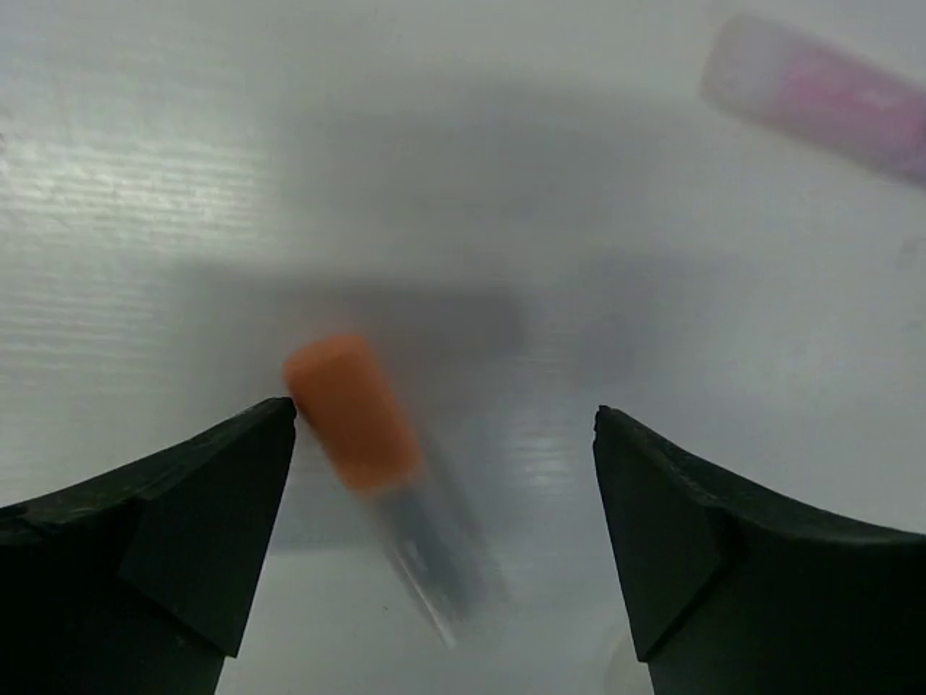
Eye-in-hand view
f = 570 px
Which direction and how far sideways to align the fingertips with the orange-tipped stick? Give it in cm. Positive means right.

-2.7

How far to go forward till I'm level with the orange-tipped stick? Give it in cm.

0.8

